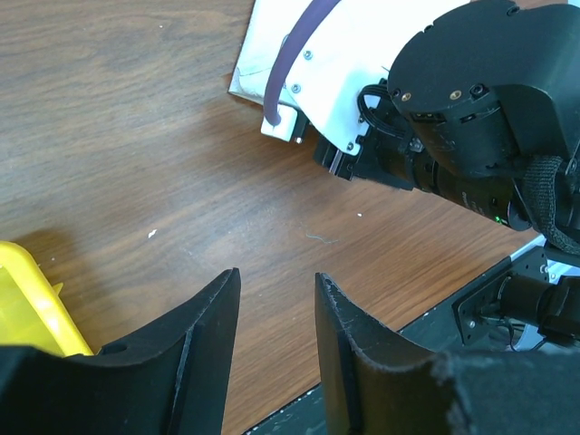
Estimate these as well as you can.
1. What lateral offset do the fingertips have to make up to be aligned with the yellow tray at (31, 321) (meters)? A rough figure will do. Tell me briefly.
For the yellow tray: 0.19 m left.
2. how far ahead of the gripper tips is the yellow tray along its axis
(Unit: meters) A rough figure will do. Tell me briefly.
Looks like 0.04 m.
